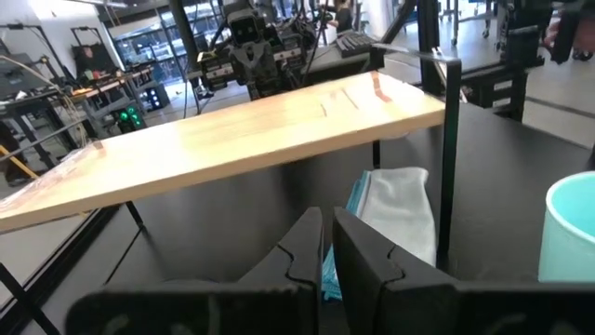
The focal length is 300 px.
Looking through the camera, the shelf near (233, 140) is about 27cm away.
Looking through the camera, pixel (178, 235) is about 42cm away.
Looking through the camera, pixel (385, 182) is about 39cm away.
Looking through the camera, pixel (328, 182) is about 45cm away.
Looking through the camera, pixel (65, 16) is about 369cm away.
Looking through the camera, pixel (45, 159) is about 353cm away.
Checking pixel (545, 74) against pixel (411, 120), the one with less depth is pixel (411, 120).
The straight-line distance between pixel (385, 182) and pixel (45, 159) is 444cm.
